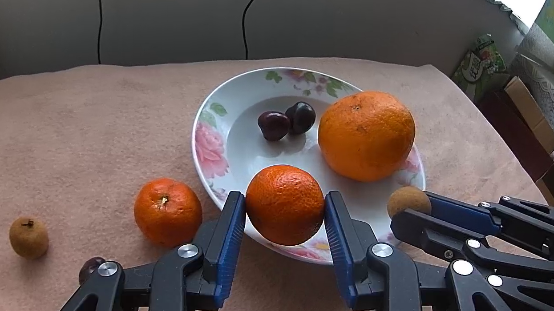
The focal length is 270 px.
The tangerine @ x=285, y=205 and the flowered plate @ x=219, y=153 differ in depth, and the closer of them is the tangerine.
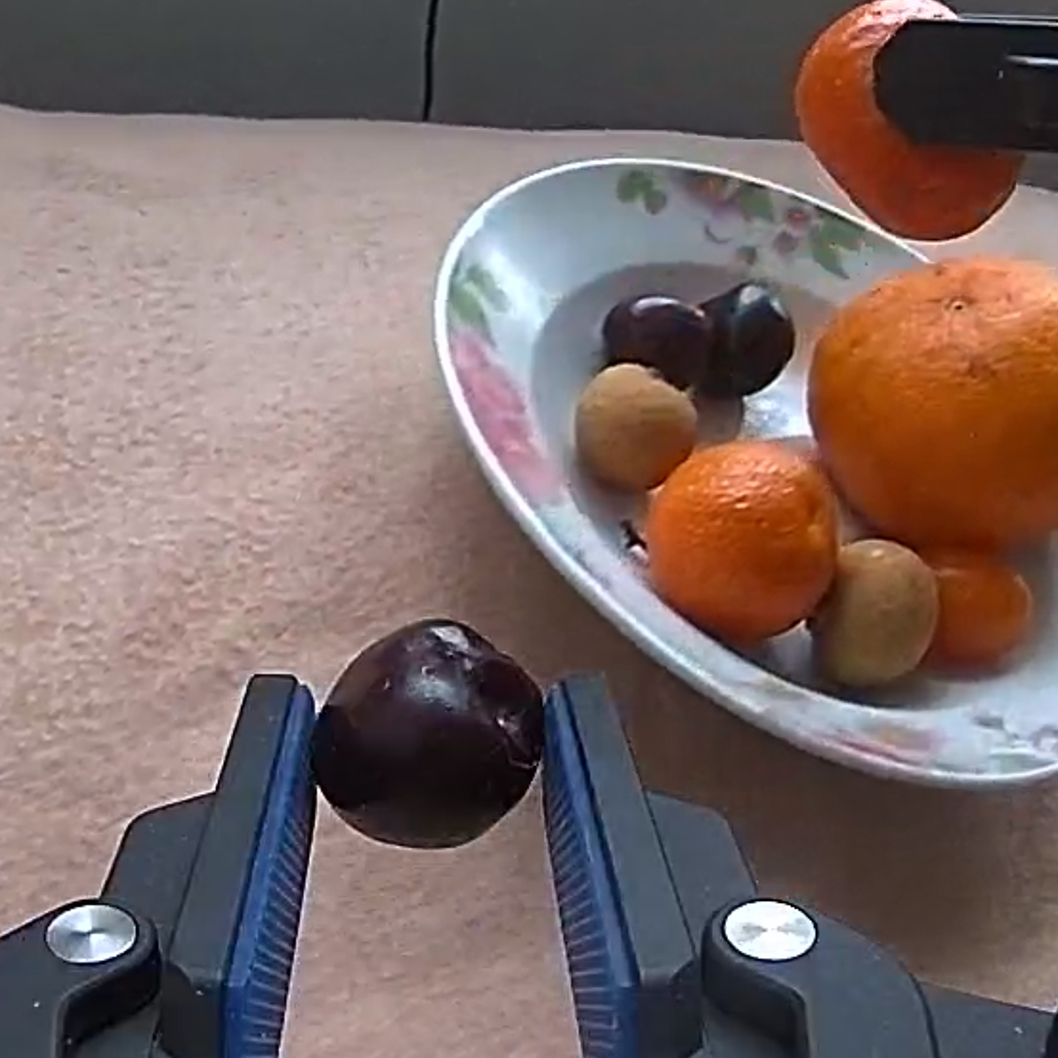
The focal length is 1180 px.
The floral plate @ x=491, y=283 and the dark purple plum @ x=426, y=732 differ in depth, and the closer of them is the dark purple plum.
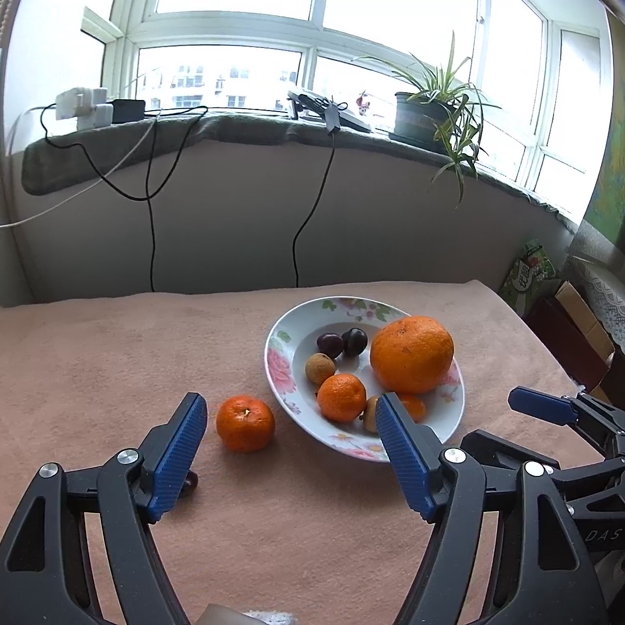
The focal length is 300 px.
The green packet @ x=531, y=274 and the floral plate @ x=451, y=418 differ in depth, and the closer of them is the floral plate.
